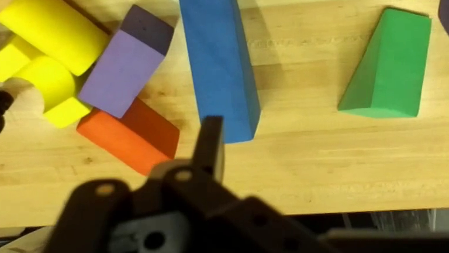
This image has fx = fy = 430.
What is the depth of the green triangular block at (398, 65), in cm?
31.8
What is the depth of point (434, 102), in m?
0.370
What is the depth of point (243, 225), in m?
0.087
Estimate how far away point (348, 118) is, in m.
0.384
